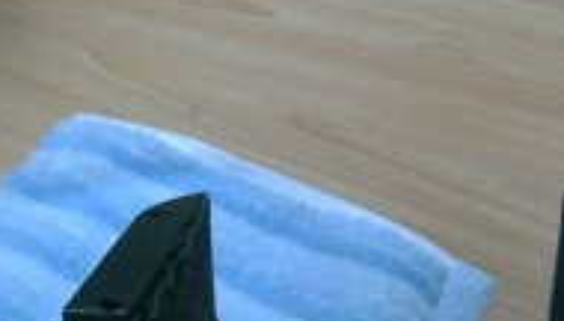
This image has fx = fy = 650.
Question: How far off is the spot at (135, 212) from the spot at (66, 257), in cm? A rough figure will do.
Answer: 2 centimeters

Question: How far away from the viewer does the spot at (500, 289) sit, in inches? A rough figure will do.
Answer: 7 inches

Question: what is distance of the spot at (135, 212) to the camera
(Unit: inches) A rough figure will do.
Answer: 7 inches

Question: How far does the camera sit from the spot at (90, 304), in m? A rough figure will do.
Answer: 0.07 meters

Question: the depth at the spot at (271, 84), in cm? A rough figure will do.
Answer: 25 centimeters

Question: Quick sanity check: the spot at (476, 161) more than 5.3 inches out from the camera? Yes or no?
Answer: yes

